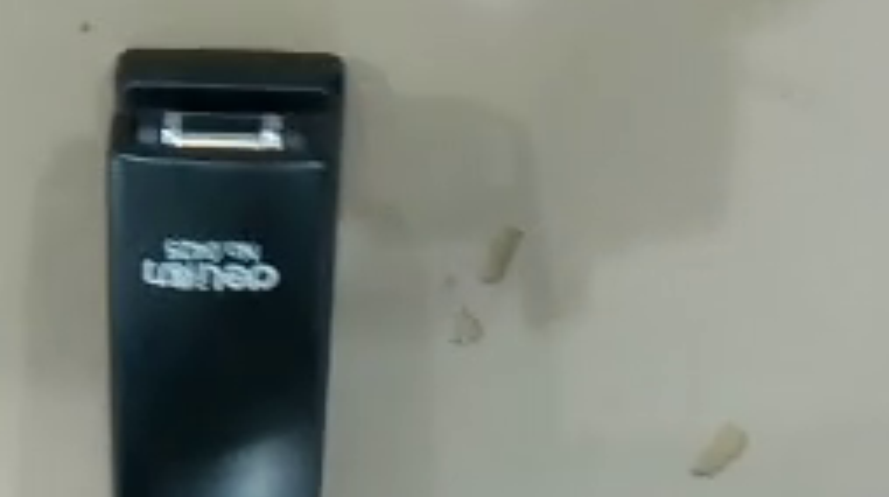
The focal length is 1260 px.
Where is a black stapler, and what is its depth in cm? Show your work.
Position in the image: (229, 453)
Opposite edges: (114, 438), (324, 447)
Span in pixels = sqrt((324 - 114)^2 + (447 - 438)^2) = 210 px
Actual span: about 2.8 cm
Distance from the camera = focal length * actual span / span in pixels = 1260 * 2.8 / 210 = 16.8 cm
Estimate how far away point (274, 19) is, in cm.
17.8
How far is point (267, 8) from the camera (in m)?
0.177
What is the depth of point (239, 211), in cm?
15.3
